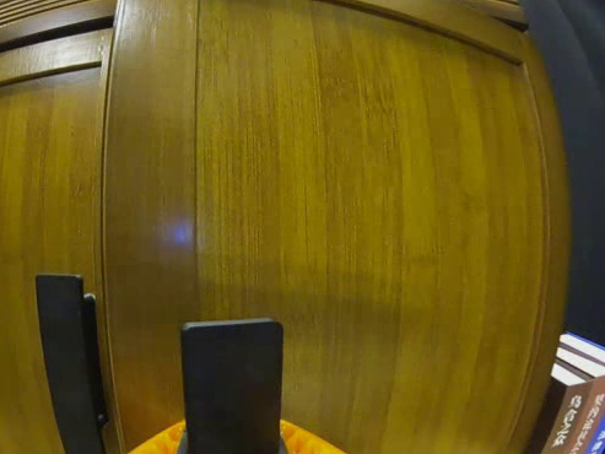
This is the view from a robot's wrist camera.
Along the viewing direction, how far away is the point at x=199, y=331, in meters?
0.112 m

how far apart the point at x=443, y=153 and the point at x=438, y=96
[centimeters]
4.0 cm

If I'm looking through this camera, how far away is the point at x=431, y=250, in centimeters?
21.3 cm

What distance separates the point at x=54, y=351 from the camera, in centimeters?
18.7 cm

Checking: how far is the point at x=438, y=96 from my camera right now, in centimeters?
21.6 cm

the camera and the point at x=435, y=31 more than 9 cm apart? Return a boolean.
true

